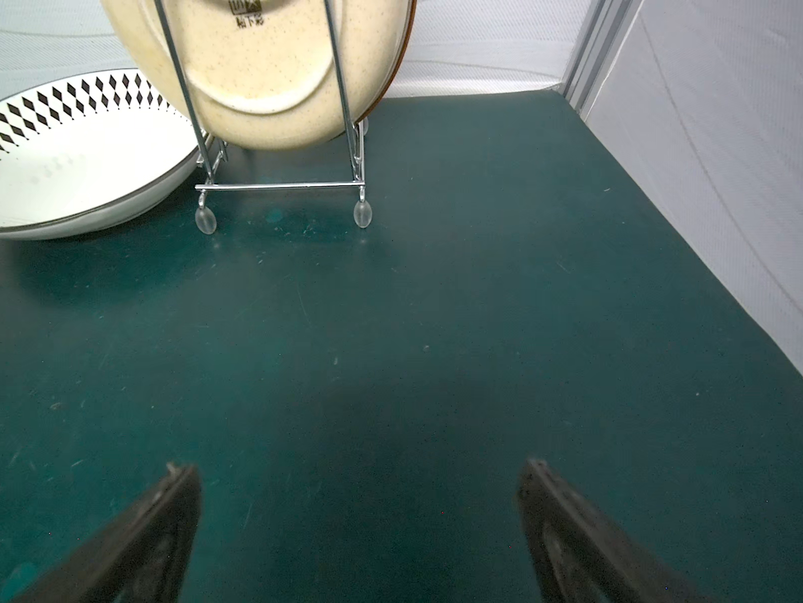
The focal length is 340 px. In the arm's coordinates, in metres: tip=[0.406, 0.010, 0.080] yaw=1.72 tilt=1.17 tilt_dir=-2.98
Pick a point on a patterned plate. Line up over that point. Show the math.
Patterned plate: pixel (70, 158)
Going straight down, the gripper lands at: (358, 527)
Error right in the image ≈ -0.269 m
Error up in the image ≈ 0.265 m
Image right, in the arm's axes = (cos(yaw), sin(yaw)) = (cos(1.72), sin(1.72)) = (-0.149, 0.989)
Image up, in the arm's axes = (-sin(yaw), cos(yaw)) = (-0.989, -0.149)
Move = error right × image right + error up × image up = -0.269 × (-0.149, 0.989) + 0.265 × (-0.989, -0.149) = (-0.222, -0.306) m
New position = tip + move = (0.406, 0.010) + (-0.222, -0.306) = (0.184, -0.296) m
Distance to move = √((-0.222)² + (-0.306)²) = 0.378 m
Lined up already (within 0.02 m)? 0.378 ≥ 0.02, so no
